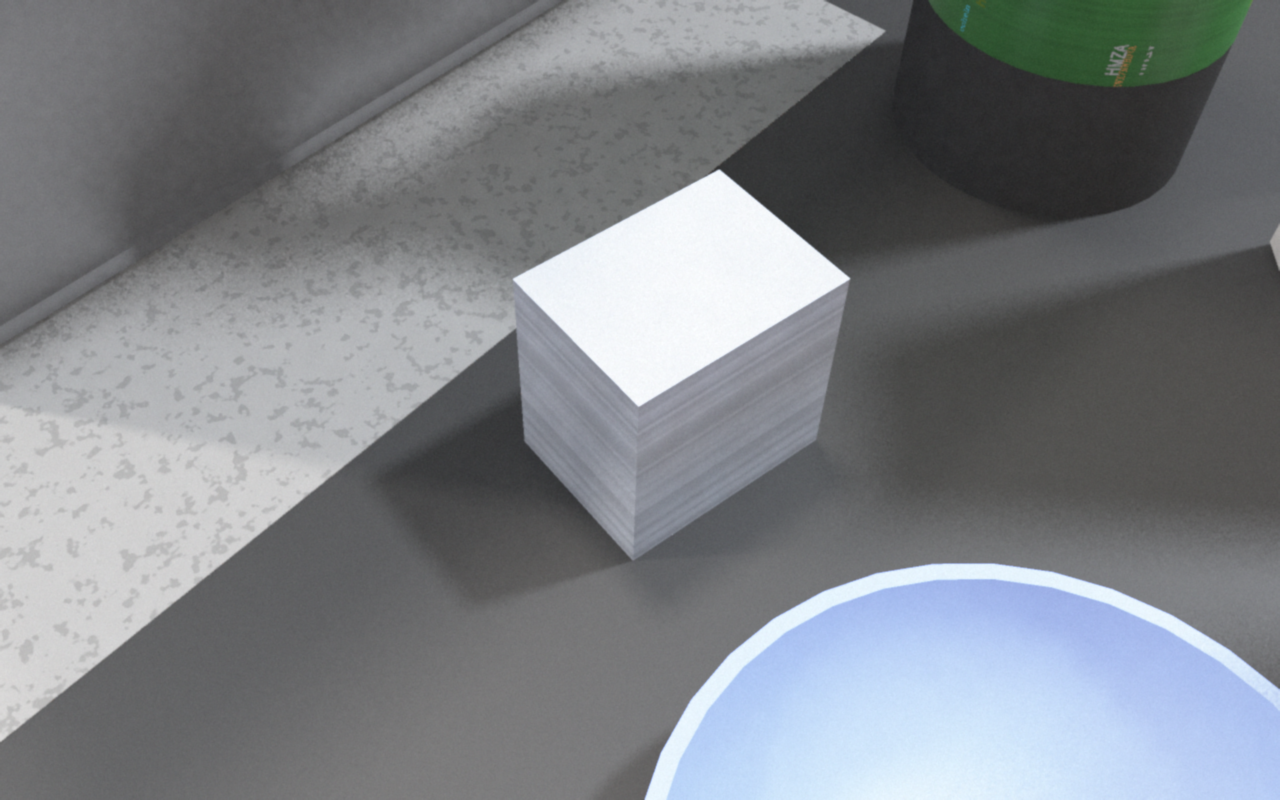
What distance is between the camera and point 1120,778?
22.7 cm

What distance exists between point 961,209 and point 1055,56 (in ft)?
0.155

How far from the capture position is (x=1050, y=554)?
0.872 ft

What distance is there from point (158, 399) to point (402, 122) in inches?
4.00

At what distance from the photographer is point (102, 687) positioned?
0.243 m

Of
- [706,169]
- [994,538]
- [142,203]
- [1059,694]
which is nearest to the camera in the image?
[1059,694]

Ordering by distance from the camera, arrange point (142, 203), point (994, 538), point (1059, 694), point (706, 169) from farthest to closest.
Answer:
1. point (706, 169)
2. point (142, 203)
3. point (994, 538)
4. point (1059, 694)

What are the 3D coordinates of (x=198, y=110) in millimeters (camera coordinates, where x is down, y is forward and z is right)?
(-60, 275, -92)

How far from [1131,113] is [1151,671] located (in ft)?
0.455

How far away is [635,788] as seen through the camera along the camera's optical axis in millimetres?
233

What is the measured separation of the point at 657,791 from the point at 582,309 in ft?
0.279

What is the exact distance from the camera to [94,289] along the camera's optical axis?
304 mm

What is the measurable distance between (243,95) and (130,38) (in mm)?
48

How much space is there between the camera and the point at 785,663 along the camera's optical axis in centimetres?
22.1

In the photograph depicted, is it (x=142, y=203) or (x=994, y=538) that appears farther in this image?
(x=142, y=203)

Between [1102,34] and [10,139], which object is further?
[1102,34]

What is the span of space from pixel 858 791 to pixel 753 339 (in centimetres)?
8.0

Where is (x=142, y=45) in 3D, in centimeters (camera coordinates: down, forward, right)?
(-6.5, 24.1, -9.1)

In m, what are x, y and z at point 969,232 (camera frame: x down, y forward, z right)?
(-0.041, 0.323, 0.080)

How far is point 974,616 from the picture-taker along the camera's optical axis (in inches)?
9.04

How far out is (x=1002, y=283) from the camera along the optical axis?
1.025 feet

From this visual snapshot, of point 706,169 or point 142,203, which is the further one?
point 706,169

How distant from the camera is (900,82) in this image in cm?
34.2
